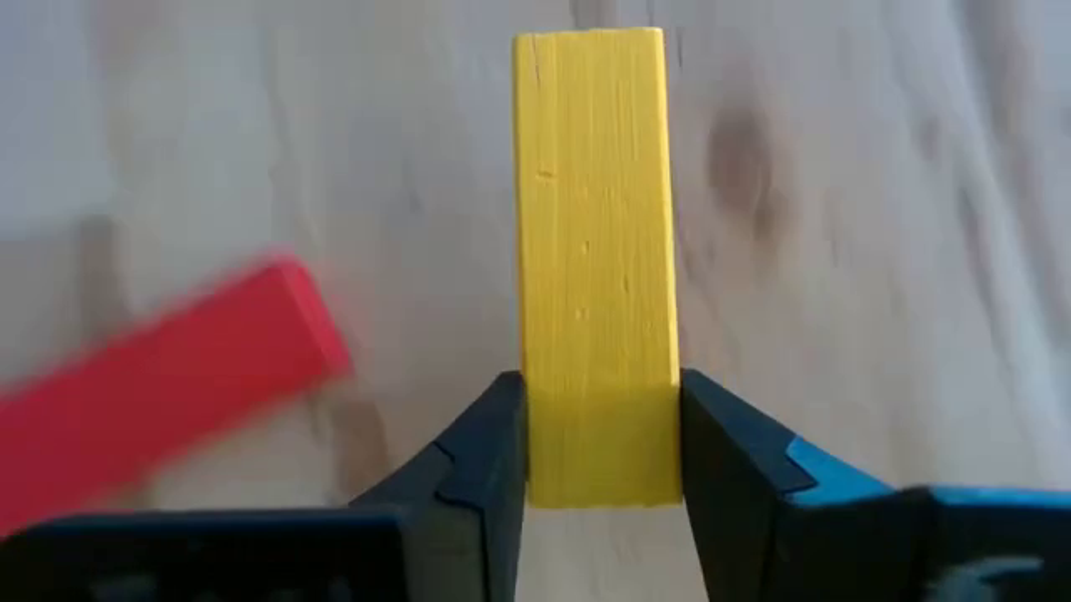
**Question:** If the image's left-right axis were reversed, which side of the red bar block at x=203, y=368 would the yellow block at x=599, y=368 be on: left or right?
**Answer:** left

**Question:** A lid slides in horizontally and hides the red bar block at x=203, y=368 only after hiding the yellow block at x=599, y=368. From which side of the image does it enter: right or left?
**Answer:** right

